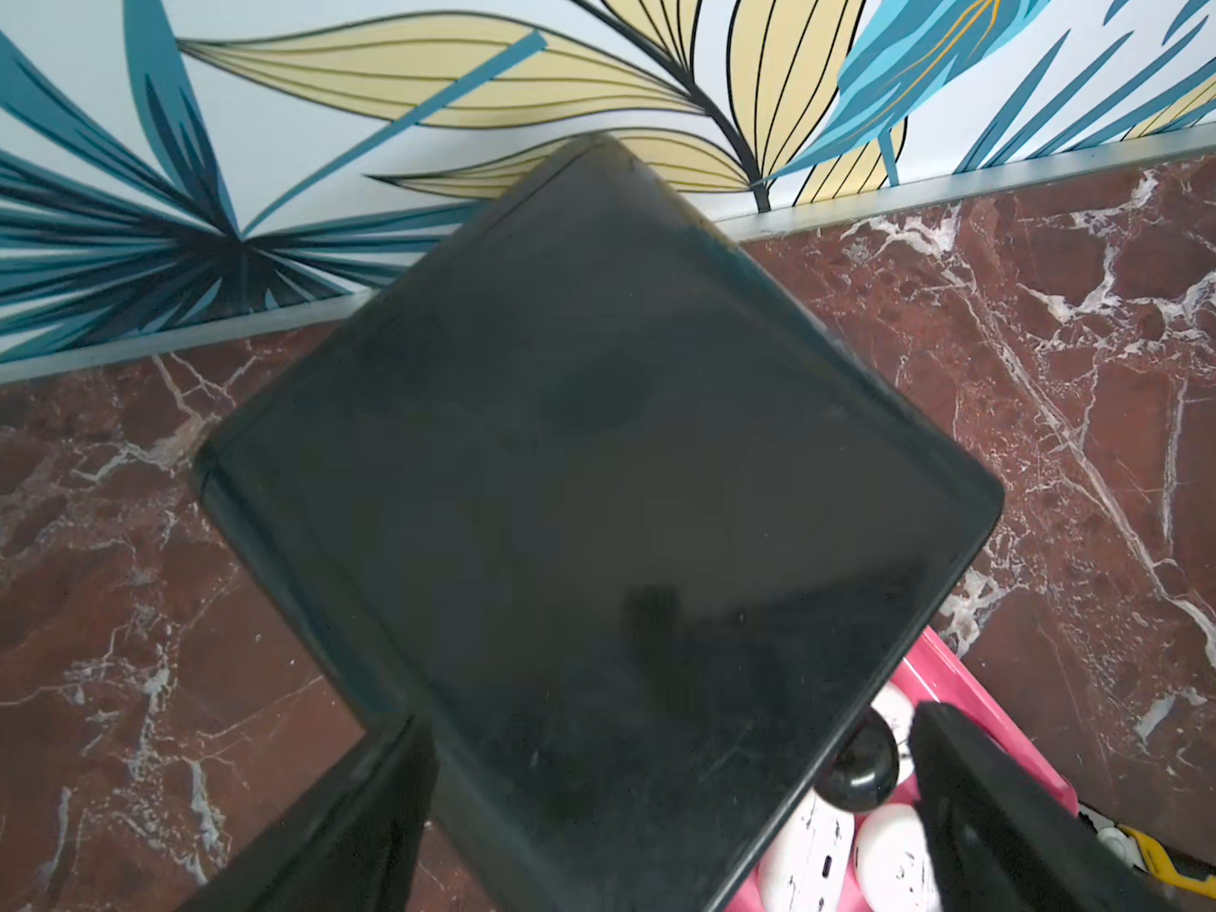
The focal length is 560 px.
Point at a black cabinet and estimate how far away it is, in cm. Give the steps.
Position in the image: (607, 474)
Opposite edges: (406, 274), (815, 772)
Size in the image = sqrt((815 - 406)^2 + (772 - 274)^2) = 644 px
Real size: about 19.0 cm
Distance from the camera = focal length * real size / size in the image = 560 * 19.0 / 644 = 16.5 cm
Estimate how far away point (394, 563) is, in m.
0.163
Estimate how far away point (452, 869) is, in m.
0.292
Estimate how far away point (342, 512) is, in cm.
16.7
